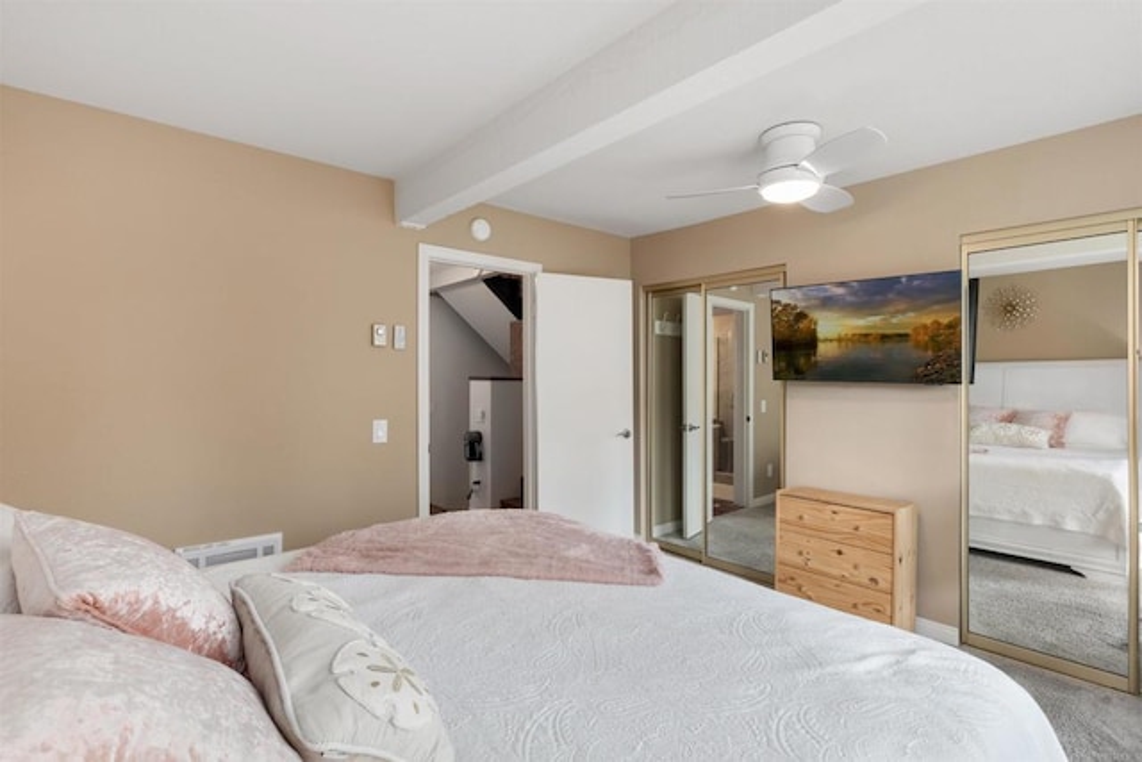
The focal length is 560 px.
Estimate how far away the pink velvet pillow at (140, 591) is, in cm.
96.7
